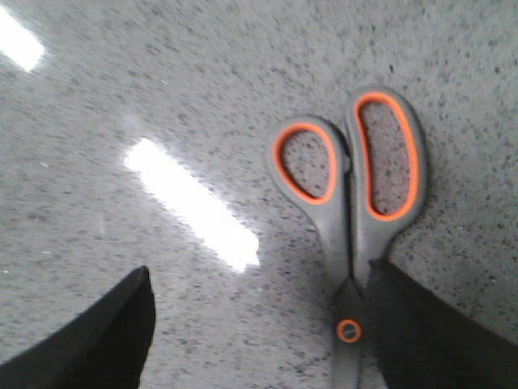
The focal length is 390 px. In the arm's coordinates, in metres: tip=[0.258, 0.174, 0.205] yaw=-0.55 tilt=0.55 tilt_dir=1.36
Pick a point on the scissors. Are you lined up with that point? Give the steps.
Scissors: at (357, 234)
Spot straight below the gripper: (300, 273)
Offset right in the image ≈ 0.031 m
Offset up in the image ≈ 0.019 m
Image right, in the arm's axes = (cos(yaw), sin(yaw)) = (cos(-0.55), sin(-0.55)) = (0.853, -0.523)
Image up, in the arm's axes = (-sin(yaw), cos(yaw)) = (0.523, 0.853)
Move = offset right × image right + offset up × image up = 0.031 × (0.853, -0.523) + 0.019 × (0.523, 0.853) = (0.036, 0.000) m
New position = tip + move = (0.258, 0.174) + (0.036, 0.000) = (0.294, 0.174) m
Length of the move = √(0.036² + 0.000²) = 0.036 m
Lined up (within 0.02 m)? 0.036 ≥ 0.02, so no
